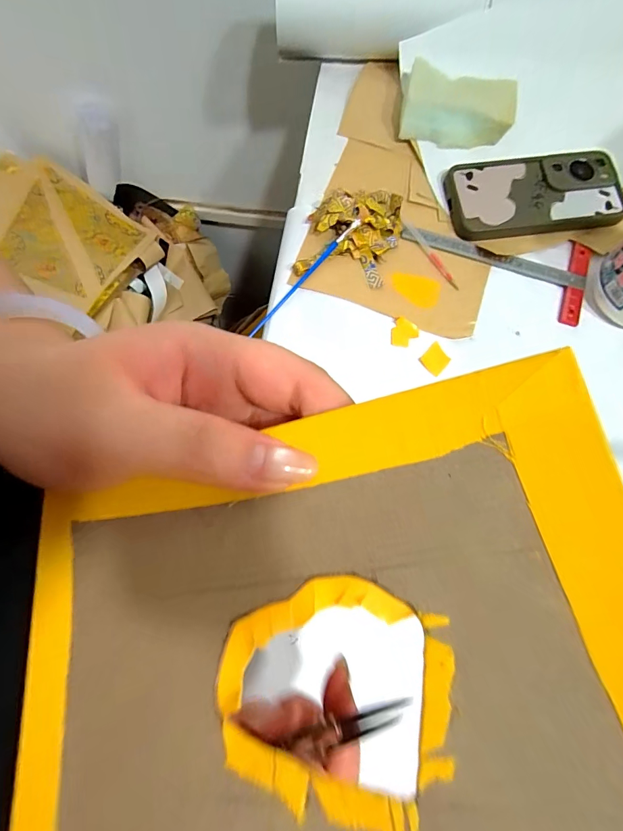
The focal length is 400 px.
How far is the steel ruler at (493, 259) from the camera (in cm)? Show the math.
Edge pixels: (402, 230), (585, 286)
Real size ≈ 17.6 cm
Size in the image = √((585 − 402)² + (286 − 230)²) = 191 px
Depth = focal length × real size ÷ size in the image = 400 × 17.6 ÷ 191 = 36.9 cm
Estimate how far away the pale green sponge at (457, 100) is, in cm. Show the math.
Edge pixels: (400, 104), (517, 104)
Real size ≈ 11.3 cm
Size in the image = 517 − 400 = 117 px
Depth = focal length × real size ÷ size in the image = 400 × 11.3 ÷ 117 = 38.6 cm
